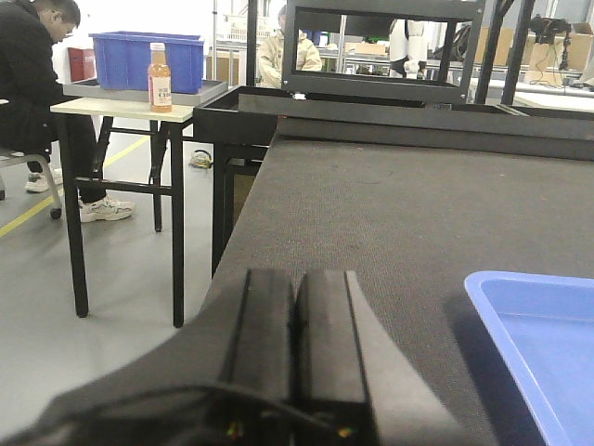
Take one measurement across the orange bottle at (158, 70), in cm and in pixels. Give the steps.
Physical size ≈ 17.9 cm
Opposite edges: (157, 42), (161, 111)
Apparent size = sqrt((161 - 157)^2 + (111 - 42)^2) = 69 px
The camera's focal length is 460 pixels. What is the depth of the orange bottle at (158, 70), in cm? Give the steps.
Depth = focal length * physical size / apparent size = 460 * 17.9 / 69 = 119.3 cm
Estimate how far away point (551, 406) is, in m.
0.303
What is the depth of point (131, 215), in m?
2.702
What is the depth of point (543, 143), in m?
0.950
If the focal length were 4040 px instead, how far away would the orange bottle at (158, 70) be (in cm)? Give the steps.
Depth = focal length * physical size / apparent size = 4040 * 17.9 / 69 = 1048.1 cm
